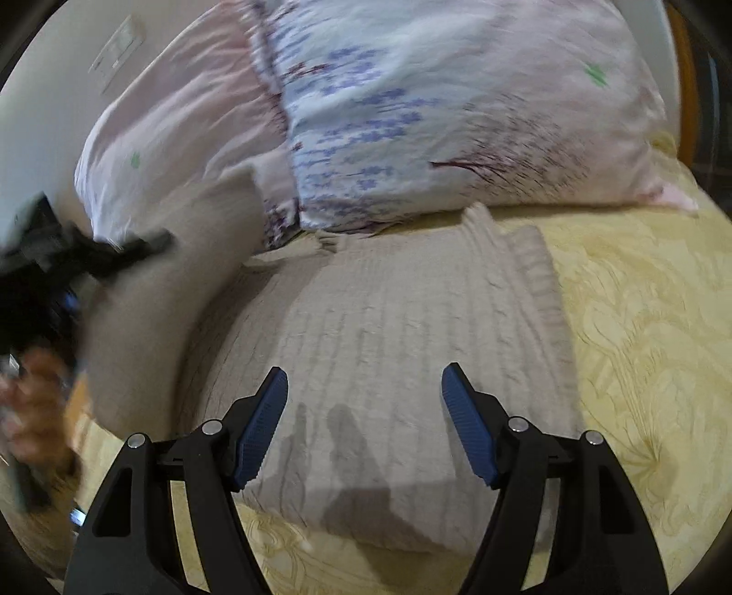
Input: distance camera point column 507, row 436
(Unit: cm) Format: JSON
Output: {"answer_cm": 6.9}
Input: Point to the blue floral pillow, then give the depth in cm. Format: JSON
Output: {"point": [435, 100], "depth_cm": 16.9}
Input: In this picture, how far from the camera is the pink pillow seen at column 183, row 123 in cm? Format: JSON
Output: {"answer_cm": 22.5}
